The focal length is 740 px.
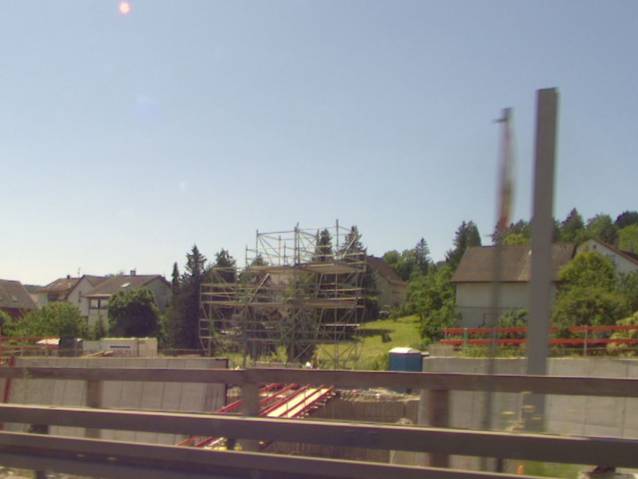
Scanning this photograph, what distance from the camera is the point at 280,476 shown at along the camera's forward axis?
2309 cm

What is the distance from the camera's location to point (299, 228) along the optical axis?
1669 inches

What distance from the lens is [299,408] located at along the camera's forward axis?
108 feet

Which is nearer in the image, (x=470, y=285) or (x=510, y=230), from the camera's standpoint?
(x=510, y=230)

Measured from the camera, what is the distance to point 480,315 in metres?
82.7

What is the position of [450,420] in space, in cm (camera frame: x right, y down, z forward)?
(115, 155, 668)

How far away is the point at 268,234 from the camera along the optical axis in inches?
1710

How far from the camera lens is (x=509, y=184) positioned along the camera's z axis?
5215 mm

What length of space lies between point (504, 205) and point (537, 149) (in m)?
4.53

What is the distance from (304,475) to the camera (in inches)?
1033

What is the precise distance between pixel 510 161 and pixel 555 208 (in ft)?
14.7

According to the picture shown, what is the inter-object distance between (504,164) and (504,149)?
11 centimetres

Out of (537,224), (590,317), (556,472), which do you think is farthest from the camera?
(590,317)

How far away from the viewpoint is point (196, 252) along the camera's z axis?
6698cm

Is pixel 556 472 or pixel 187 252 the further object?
pixel 187 252

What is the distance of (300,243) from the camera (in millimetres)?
42464

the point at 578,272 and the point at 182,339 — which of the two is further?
the point at 578,272

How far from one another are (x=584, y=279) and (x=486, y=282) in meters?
17.1

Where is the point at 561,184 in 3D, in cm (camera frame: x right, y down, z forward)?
(285, -59, 967)

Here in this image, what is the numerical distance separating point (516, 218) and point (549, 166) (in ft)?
13.4

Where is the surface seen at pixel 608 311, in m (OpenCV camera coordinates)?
(21.48, 5.45, 60.01)

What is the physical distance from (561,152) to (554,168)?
296 mm

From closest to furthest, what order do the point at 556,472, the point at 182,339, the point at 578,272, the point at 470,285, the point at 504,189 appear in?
the point at 504,189 < the point at 556,472 < the point at 182,339 < the point at 578,272 < the point at 470,285
